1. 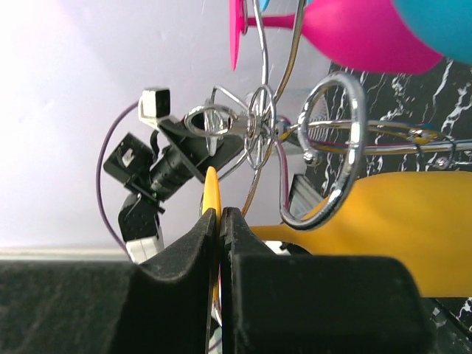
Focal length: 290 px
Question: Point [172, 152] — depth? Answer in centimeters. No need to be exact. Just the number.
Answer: 44

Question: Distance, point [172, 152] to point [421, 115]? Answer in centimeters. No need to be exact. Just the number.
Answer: 39

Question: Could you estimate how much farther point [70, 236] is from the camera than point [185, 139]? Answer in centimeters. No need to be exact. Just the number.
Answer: 43

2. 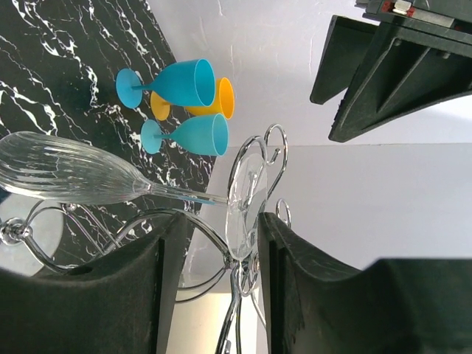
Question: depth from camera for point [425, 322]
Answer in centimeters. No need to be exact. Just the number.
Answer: 3

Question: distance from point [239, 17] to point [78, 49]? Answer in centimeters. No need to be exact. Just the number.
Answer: 35

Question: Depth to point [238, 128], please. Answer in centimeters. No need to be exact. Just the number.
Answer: 94

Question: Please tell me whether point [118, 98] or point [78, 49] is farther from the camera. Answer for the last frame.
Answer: point [118, 98]

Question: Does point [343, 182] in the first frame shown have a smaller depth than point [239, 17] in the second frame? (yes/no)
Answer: yes

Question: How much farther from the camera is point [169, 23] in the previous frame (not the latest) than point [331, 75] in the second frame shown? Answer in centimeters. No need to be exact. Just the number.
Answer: 38

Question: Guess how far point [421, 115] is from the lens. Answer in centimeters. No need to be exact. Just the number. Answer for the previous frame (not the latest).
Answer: 45

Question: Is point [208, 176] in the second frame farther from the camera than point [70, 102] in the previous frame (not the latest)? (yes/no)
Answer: yes

